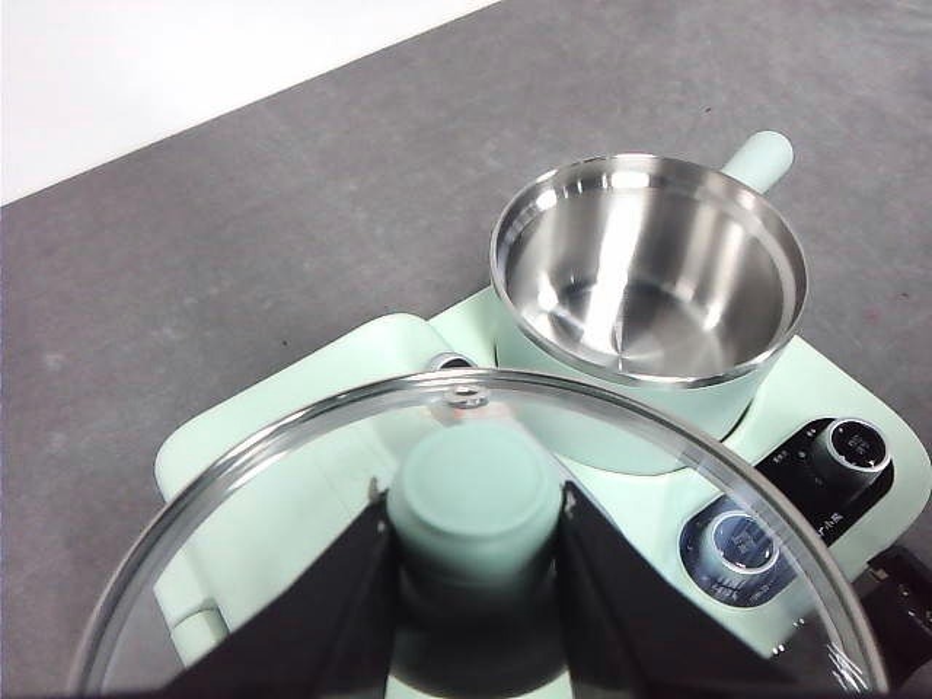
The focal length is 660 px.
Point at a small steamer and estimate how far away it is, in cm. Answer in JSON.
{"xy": [648, 291], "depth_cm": 38.9}
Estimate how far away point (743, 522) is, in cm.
31.5
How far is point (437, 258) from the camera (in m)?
0.528
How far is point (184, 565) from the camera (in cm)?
31.0
